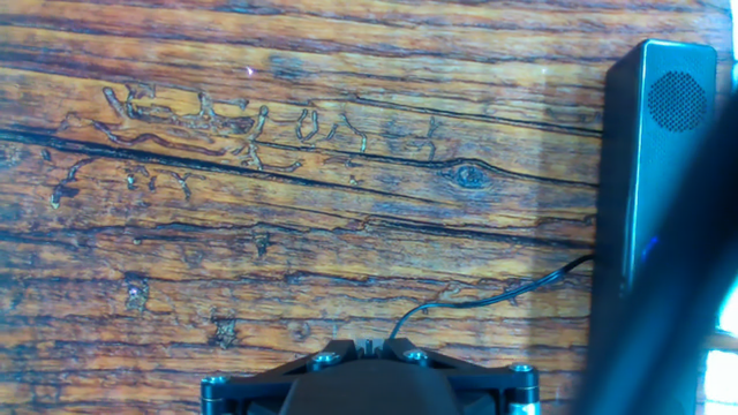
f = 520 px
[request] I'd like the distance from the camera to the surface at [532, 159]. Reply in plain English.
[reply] The range from the camera to the surface at [532, 159] is 17 in.
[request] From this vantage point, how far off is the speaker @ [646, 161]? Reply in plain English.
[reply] The camera sees the speaker @ [646, 161] at a depth of 15 in.
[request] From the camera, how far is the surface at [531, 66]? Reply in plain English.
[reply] The surface at [531, 66] has a depth from the camera of 17 in.
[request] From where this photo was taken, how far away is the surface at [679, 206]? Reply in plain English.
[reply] Looking through the camera, the surface at [679, 206] is about 15 in away.
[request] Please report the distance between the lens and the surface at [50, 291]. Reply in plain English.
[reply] The z-distance from the camera to the surface at [50, 291] is 17 in.
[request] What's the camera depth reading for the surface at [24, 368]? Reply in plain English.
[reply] The surface at [24, 368] has a depth from the camera of 17 in.
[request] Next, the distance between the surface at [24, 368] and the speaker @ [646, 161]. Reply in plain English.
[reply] The estimated distance from the speaker @ [646, 161] to the surface at [24, 368] is 20 in.
